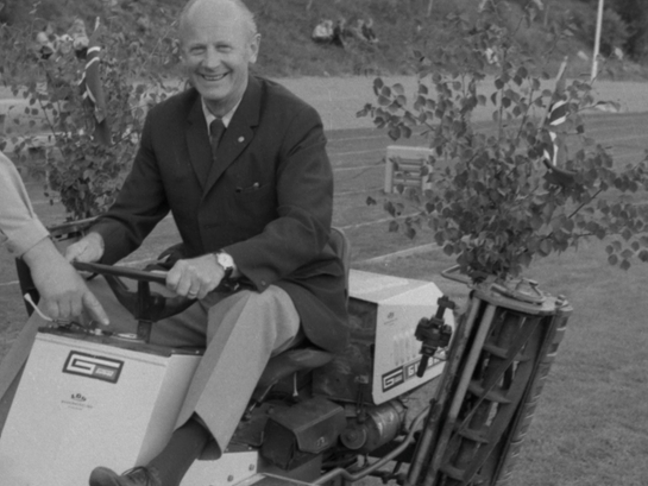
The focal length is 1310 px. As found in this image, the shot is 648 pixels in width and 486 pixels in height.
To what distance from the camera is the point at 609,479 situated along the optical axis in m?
6.07

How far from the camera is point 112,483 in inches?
134

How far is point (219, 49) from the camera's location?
169 inches

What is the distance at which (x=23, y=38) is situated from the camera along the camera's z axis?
9.34m

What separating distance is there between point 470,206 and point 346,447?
101 centimetres

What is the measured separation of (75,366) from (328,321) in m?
0.86

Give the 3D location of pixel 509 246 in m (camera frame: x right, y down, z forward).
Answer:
(0.66, 0.01, 4.81)

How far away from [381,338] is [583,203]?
2.97 ft

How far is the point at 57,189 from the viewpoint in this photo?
25.8 feet

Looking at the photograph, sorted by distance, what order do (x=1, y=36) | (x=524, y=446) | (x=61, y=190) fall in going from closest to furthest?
(x=524, y=446), (x=61, y=190), (x=1, y=36)

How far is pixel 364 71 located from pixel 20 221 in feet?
13.9

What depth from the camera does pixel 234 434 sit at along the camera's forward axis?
4276 mm

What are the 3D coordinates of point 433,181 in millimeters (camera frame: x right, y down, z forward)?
(416, -238, 5097)

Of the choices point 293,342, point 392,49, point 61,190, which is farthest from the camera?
point 392,49

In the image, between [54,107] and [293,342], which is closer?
[293,342]

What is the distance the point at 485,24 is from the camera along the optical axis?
5530 millimetres

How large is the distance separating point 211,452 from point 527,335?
1247 mm

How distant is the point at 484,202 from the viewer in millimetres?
4816

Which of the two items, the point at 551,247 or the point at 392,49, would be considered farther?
the point at 392,49

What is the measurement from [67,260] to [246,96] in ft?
3.26

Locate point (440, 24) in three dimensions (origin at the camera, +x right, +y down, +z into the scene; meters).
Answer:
(0.57, -1.09, 6.60)

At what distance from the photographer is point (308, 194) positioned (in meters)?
4.31
